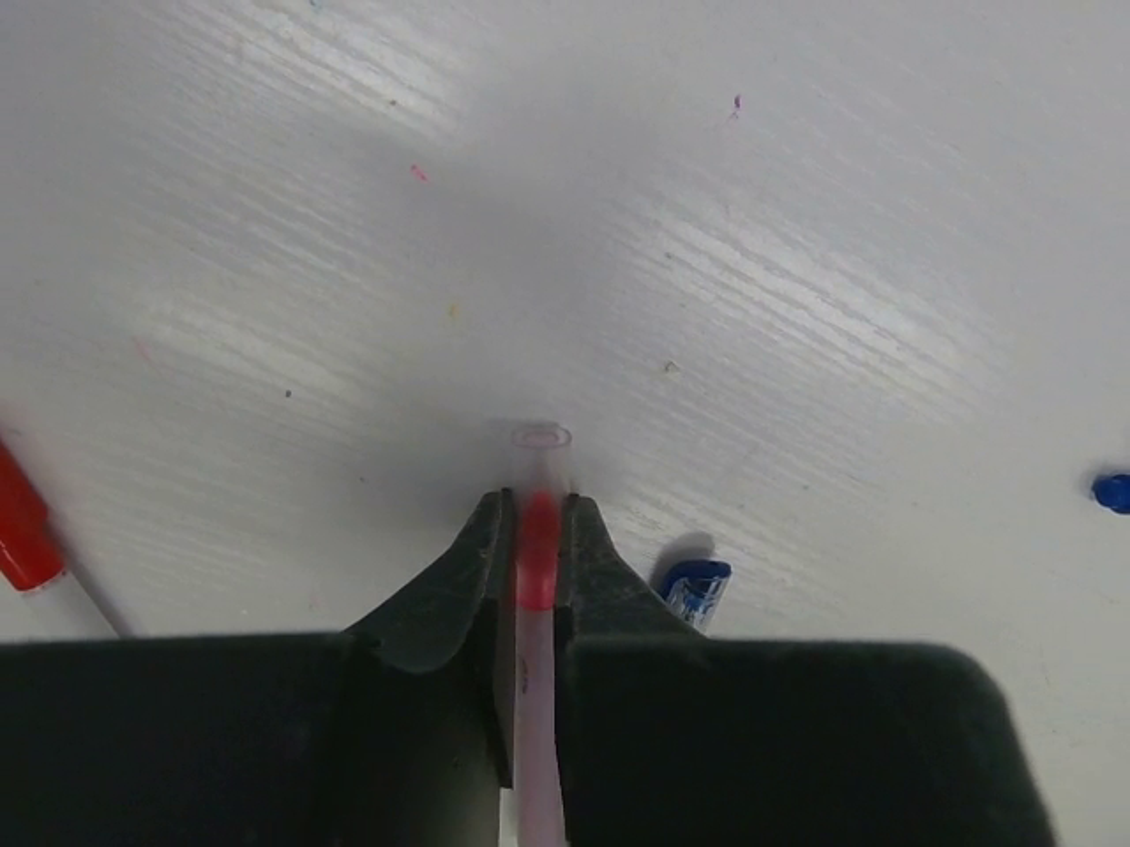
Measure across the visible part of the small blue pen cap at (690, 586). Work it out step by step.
Physical span ≈ 1.4 cm
Opposite edges: (666, 574), (718, 600)
Span in pixels = sqrt((718 - 666)^2 + (600 - 574)^2) = 58 px
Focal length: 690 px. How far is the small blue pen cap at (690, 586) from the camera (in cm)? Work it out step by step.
Depth = focal length * physical span / span in pixels = 690 * 1.4 / 58 = 16.7 cm
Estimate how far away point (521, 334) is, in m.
0.138
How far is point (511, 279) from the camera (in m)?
0.134
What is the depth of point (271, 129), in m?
0.120
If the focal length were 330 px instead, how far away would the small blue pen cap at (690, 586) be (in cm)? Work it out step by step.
Depth = focal length * physical span / span in pixels = 330 * 1.4 / 58 = 8.0 cm
